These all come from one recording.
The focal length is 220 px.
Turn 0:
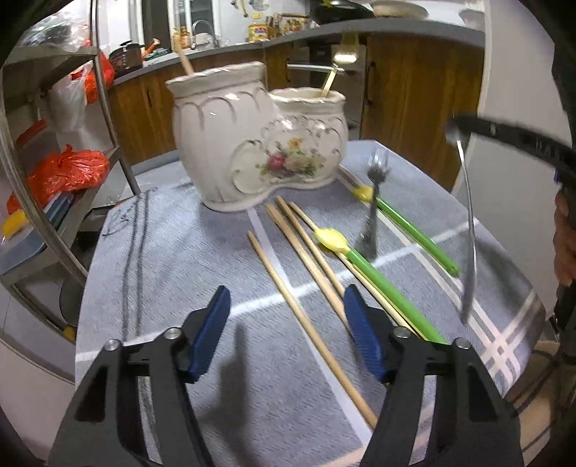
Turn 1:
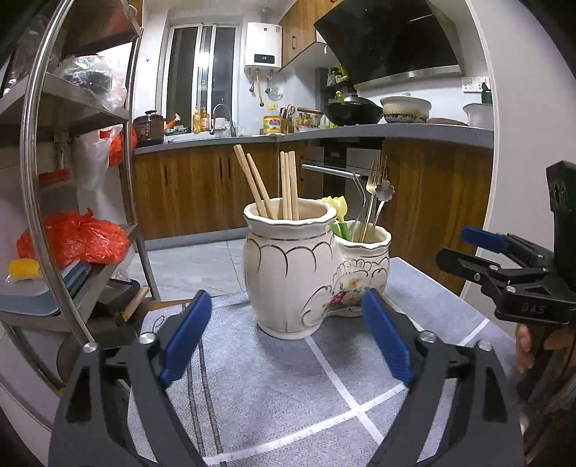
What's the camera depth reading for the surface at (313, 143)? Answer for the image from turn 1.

43.3 inches.

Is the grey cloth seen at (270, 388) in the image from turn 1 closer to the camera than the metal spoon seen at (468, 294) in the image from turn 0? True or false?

False.

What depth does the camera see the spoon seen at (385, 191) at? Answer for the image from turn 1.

10.4 inches.

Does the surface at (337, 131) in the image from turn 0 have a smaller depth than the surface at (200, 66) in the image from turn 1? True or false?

True.

